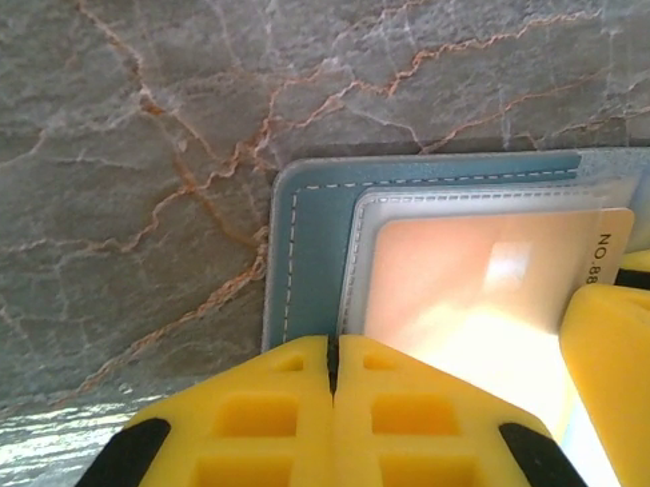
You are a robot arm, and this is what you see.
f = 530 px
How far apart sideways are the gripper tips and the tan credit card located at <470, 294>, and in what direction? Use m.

0.025 m to the right

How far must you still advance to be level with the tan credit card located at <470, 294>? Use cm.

about 0.9 cm

